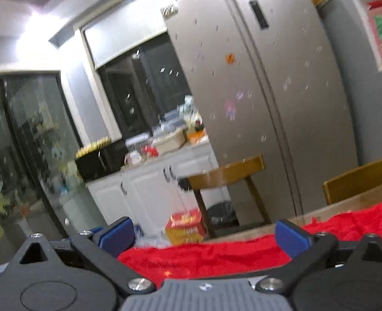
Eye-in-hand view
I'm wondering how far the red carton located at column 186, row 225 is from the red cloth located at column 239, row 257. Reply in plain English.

From the red cloth located at column 239, row 257 to the red carton located at column 186, row 225 it is 134.7cm.

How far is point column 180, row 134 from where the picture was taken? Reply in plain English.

The depth of point column 180, row 134 is 200.3cm.

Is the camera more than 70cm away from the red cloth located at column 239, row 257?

No.

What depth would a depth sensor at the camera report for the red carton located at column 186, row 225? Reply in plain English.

The red carton located at column 186, row 225 sits 174.2cm from the camera.

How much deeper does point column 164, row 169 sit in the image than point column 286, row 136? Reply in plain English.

The additional distance from the camera to point column 164, row 169, beyond point column 286, row 136, is 62.3cm.

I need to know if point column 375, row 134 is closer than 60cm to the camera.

No.

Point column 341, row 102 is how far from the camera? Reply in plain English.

Measured from the camera, point column 341, row 102 is 116.2cm away.

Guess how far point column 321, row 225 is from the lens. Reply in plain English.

The distance between the lens and point column 321, row 225 is 41.8cm.

